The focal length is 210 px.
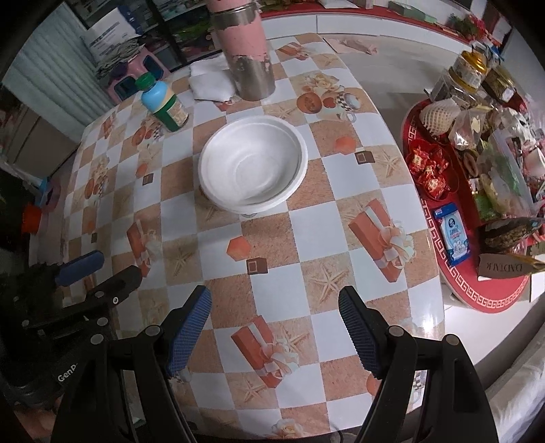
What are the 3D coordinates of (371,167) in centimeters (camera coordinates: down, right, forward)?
(-8.8, 13.1, 25.3)

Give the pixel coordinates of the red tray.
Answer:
[477,293]

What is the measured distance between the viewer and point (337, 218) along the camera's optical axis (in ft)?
0.827

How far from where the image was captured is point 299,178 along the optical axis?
0.719 ft

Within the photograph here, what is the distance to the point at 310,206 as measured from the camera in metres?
0.261

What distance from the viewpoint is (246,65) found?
0.770 ft

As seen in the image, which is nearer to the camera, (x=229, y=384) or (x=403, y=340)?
(x=403, y=340)

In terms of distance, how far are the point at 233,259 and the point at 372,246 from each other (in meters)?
0.174

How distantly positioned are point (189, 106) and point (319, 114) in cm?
25.1

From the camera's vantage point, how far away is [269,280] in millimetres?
250

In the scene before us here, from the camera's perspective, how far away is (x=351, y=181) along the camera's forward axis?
10.08 inches

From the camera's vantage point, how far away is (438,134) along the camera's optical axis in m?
0.412

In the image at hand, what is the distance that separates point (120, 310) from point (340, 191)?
1.291ft

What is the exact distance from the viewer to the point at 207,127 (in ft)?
1.032

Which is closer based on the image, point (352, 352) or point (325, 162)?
point (352, 352)

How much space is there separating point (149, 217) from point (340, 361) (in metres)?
0.346

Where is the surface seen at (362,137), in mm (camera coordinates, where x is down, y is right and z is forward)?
(-138, 127, 263)

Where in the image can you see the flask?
(246, 51)
